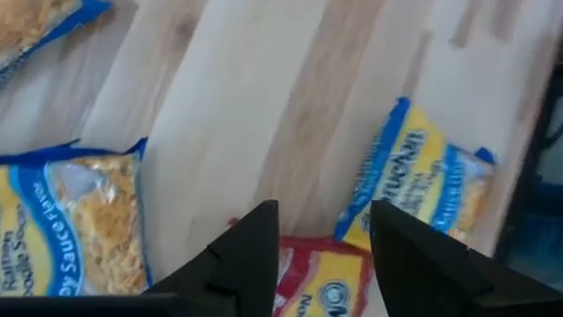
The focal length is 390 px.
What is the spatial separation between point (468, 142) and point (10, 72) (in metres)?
0.370

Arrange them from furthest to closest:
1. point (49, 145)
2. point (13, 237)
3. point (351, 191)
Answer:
point (351, 191) → point (49, 145) → point (13, 237)

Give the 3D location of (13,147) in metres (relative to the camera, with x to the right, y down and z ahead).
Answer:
(-0.180, -0.008, 0.261)

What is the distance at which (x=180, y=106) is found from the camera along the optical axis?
0.950 feet

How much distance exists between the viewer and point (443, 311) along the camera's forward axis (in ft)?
0.217

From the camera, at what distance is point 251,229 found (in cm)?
8.5

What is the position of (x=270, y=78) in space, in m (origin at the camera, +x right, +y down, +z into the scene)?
(-0.008, -0.064, 0.307)

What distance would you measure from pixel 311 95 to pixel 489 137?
18.4 cm

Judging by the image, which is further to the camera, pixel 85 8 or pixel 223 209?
pixel 223 209

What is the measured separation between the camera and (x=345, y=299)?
275 mm

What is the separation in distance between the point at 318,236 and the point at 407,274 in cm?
24.1

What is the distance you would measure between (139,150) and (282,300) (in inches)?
5.49

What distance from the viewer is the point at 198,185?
29.3 centimetres

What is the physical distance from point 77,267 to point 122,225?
3.3 cm

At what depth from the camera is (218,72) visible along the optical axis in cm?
29.7

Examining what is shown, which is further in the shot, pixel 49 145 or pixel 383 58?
pixel 383 58

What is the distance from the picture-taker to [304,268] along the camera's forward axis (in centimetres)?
27.2

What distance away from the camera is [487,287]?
2.35 inches

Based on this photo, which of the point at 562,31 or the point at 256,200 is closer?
the point at 256,200

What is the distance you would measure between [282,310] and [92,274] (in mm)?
123

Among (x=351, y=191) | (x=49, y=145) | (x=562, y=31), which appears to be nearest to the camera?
(x=49, y=145)

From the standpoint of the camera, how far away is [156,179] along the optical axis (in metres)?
0.285

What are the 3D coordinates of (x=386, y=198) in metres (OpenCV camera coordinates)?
(0.081, 0.031, 0.298)
